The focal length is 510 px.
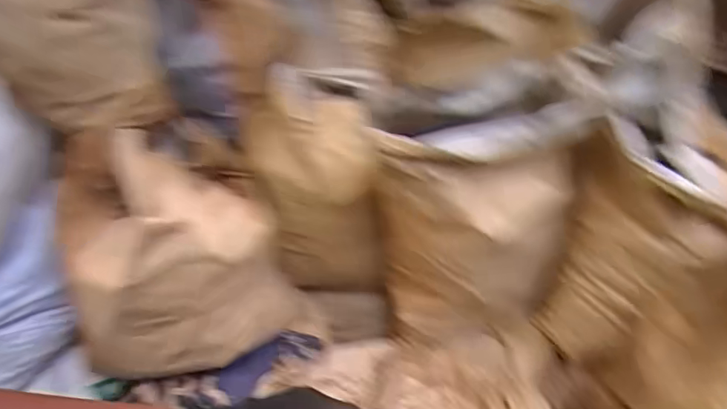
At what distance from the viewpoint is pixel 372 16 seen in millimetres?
1076

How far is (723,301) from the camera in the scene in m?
0.678

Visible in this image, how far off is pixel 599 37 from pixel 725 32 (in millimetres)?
853

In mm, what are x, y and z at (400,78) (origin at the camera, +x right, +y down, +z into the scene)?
(81, -273, 1107)

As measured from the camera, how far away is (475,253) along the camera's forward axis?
77.1cm

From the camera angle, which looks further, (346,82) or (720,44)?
(720,44)

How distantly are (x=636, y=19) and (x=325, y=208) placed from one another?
620mm

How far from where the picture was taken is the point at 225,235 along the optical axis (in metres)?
0.747

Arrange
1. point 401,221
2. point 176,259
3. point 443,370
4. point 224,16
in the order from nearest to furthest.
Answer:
point 443,370
point 176,259
point 401,221
point 224,16

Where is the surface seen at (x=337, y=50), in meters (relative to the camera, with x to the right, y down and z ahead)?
(-0.054, -0.315, 1.051)

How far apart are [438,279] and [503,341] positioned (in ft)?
0.708

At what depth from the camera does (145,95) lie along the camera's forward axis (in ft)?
2.670

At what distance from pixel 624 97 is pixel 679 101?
8.2cm

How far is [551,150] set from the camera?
2.211ft

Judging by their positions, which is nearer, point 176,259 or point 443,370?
point 443,370

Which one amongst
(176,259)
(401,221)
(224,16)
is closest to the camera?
(176,259)

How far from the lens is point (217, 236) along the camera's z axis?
73.4 centimetres

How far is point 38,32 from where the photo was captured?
2.191 ft

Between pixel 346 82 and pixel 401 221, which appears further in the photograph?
pixel 346 82

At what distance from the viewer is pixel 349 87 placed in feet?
3.125

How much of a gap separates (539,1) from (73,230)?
0.874 metres

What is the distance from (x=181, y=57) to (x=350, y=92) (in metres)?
0.314

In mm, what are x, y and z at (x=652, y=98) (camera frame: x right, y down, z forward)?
(475, -175, 843)
